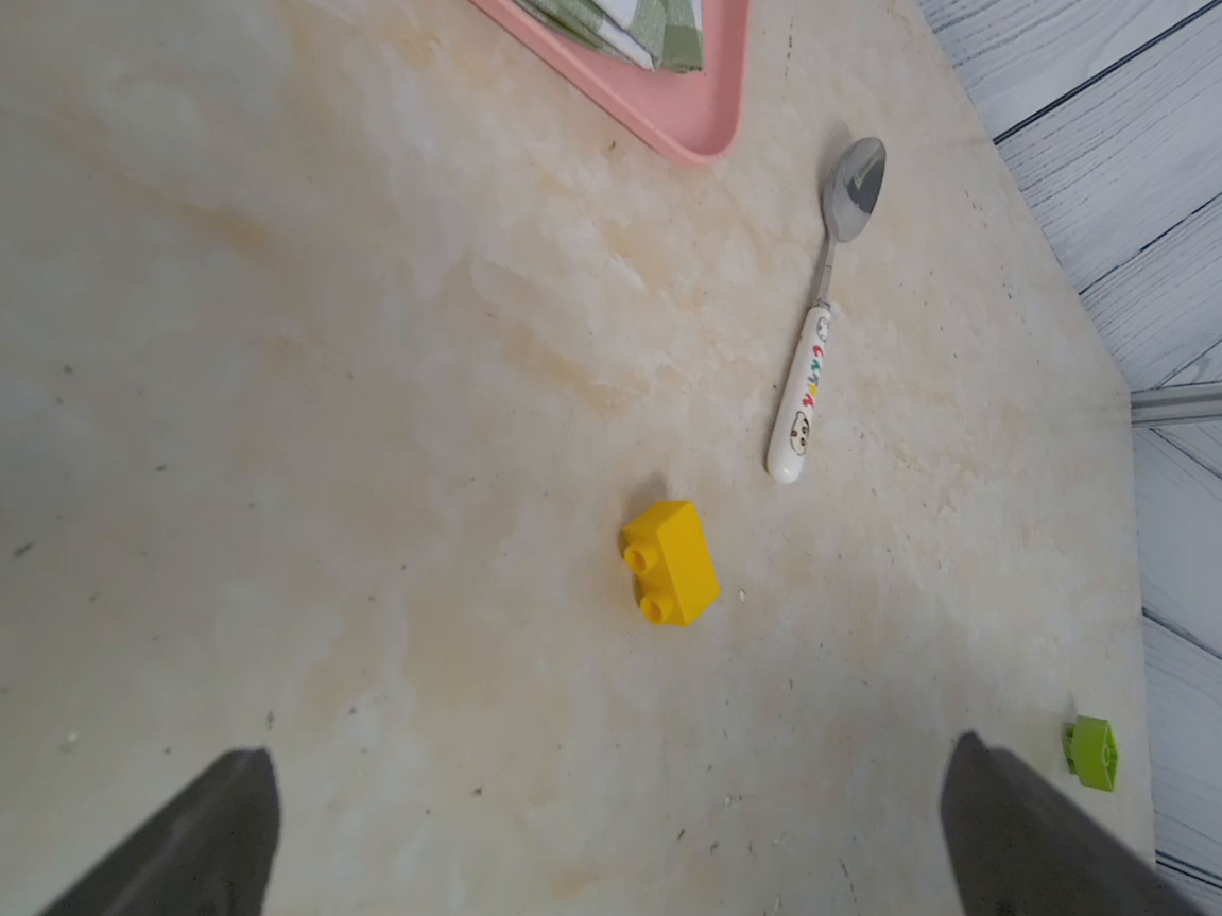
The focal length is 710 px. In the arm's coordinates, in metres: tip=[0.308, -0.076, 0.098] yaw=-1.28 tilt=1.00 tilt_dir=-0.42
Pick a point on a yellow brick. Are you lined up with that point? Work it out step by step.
Yellow brick: at (670, 564)
Spot straight below the gripper: (309, 684)
Offset right in the picture ≈ 0.102 m
Offset up in the picture ≈ 0.022 m
Picture right, in the arm's axes = (cos(yaw), sin(yaw)) = (cos(-1.28), sin(-1.28)) = (0.287, -0.958)
Picture up, in the arm's axes = (-sin(yaw), cos(yaw)) = (0.958, 0.287)
Move = offset right × picture right + offset up × picture up = 0.102 × (0.287, -0.958) + 0.022 × (0.958, 0.287) = (0.050, -0.091) m
Goal = tip + move = (0.308, -0.076) + (0.050, -0.091) = (0.358, -0.167) m
Distance to move = √(0.050² + (-0.091)²) = 0.104 m
Lined up (within 0.02 m)? 0.104 ≥ 0.02, so no
